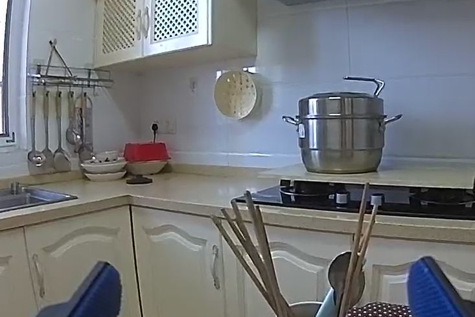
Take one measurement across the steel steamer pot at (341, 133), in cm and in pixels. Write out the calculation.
Actual size ~ 29.1 cm
Edges: (300, 153), (384, 113)
Apparent size = sqrt((384 - 300)**2 + (153 - 113)**2) = 93 px
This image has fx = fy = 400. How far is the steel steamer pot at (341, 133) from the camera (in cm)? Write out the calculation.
Depth = focal length * actual size / apparent size = 400 * 29.1 / 93 = 125.2 cm
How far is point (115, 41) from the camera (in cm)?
173.4
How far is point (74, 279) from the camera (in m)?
1.141
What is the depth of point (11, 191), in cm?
135.0
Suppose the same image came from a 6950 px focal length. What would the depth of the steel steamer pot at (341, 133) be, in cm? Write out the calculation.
Depth = focal length * actual size / apparent size = 6950 * 29.1 / 93 = 2174.7 cm
